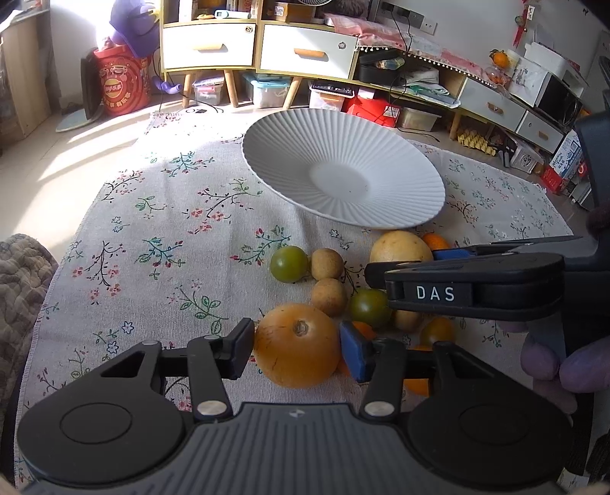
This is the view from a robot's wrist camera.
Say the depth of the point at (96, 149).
80.1 centimeters

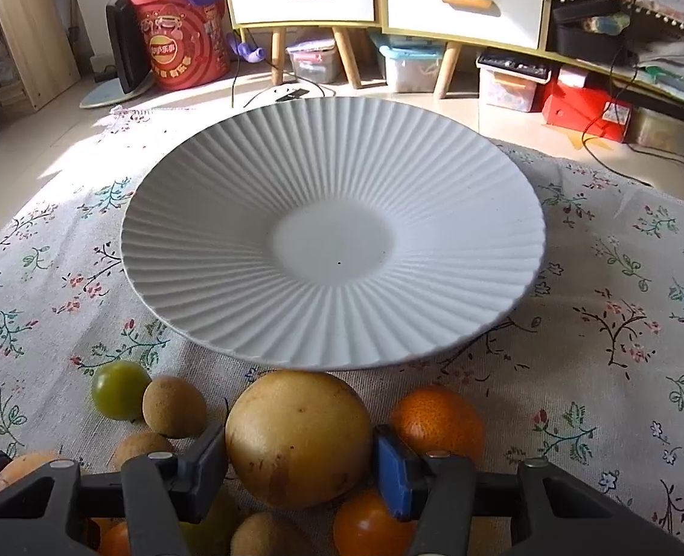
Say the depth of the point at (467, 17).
87.2 centimeters

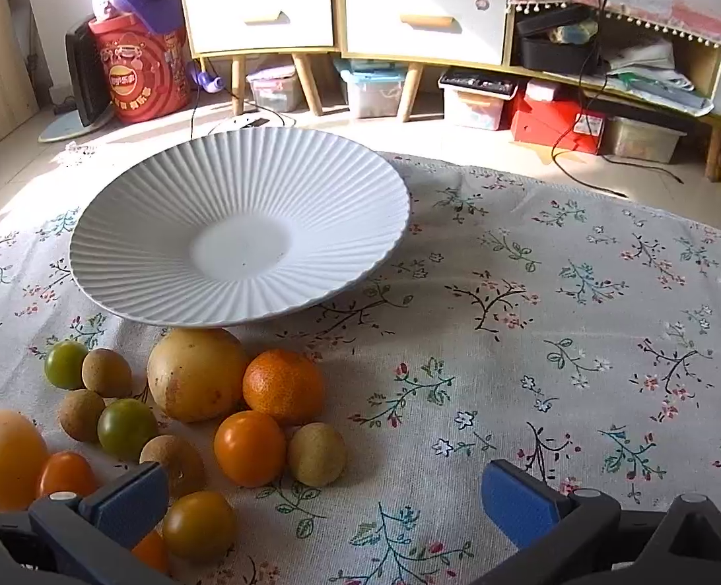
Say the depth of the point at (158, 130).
120.2 centimeters

